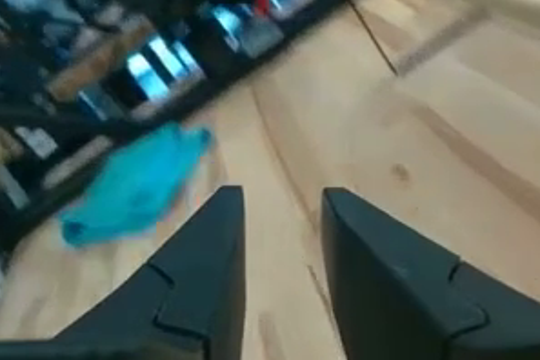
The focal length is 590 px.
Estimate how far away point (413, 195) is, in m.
0.375
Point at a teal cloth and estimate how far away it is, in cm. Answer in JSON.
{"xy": [144, 175], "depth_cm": 65.1}
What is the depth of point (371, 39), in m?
0.613
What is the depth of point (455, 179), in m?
0.363
